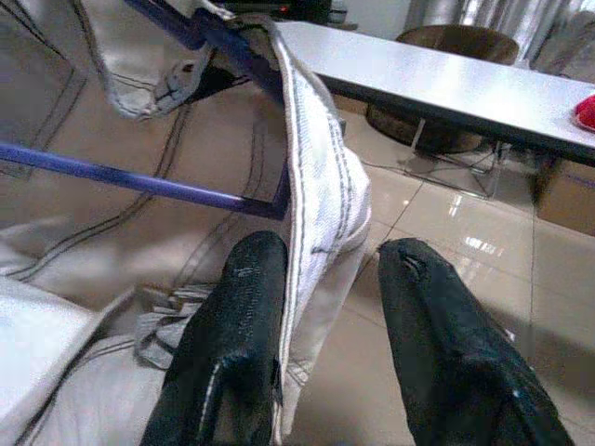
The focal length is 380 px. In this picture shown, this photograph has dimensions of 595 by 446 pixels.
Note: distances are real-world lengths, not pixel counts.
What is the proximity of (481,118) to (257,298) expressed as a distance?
0.585 metres

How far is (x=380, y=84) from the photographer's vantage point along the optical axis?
0.640 meters

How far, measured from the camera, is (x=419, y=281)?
7.6 cm

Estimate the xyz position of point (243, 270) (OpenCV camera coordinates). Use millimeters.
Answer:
(-12, 10, 76)

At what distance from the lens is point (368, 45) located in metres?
0.913

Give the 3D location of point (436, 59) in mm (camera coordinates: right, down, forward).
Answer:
(320, -389, 898)

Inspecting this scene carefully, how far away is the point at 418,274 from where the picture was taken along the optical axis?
0.257 feet

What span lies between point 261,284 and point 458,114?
1.903 feet

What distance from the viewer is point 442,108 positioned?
1.892 feet

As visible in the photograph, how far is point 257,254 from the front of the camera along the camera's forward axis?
0.081m

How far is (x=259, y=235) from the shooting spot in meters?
0.090

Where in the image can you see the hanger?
(139, 181)

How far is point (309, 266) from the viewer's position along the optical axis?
0.097 meters
